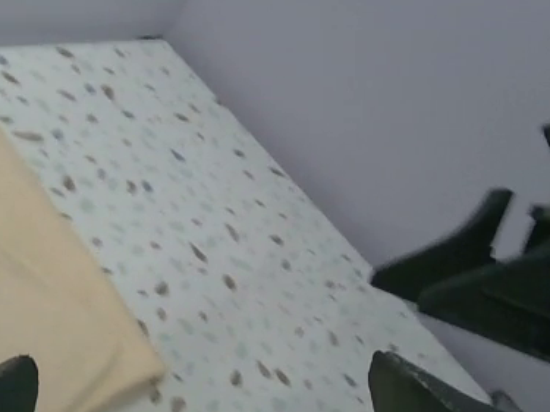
> Range to point x=382, y=304? Use a full sentence.
The depth of point x=382, y=304 is 75.7cm.
> Give me the depth of point x=3, y=339. Use a full sentence.
In this image, the depth of point x=3, y=339 is roughly 34.8cm.
> I need the actual distance from point x=96, y=233 to point x=473, y=147, not the on-screen one. Use a full sentence.
A straight line from point x=96, y=233 to point x=473, y=147 would be 50.2cm long.
> Say whether point x=96, y=233 is located less than 20cm from the camera that shot this.
no
> How far from the camera would you say point x=396, y=340 is? Use a full sentence.
The depth at point x=396, y=340 is 72.2cm.
